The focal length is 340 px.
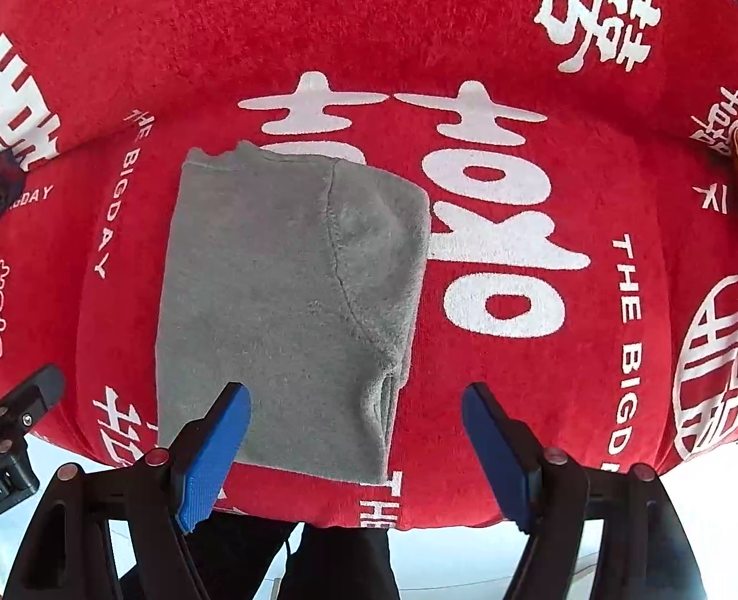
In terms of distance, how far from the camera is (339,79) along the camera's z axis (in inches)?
13.52

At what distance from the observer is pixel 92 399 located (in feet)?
1.012

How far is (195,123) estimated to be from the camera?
1.174 feet

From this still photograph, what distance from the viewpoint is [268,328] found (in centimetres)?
25.6

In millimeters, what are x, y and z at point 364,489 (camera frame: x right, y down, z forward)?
(-3, 180, 289)

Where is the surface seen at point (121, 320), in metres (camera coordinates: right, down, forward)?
(-0.281, 0.025, 0.314)

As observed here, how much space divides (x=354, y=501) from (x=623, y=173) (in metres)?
0.491

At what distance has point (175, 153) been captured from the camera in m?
0.349

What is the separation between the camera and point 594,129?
335mm

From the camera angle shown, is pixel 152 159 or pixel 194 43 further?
pixel 152 159

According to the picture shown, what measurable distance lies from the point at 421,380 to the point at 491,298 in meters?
0.097

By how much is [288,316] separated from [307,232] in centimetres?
7.0

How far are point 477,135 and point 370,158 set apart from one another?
0.124 meters

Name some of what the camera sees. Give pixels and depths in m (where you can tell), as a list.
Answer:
- grey knit garment (286,304): 0.259 m
- red wedding-print blanket (419,4)

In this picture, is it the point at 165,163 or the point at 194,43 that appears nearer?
the point at 194,43

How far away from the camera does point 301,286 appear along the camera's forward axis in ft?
0.858

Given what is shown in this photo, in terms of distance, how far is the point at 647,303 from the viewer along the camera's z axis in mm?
290
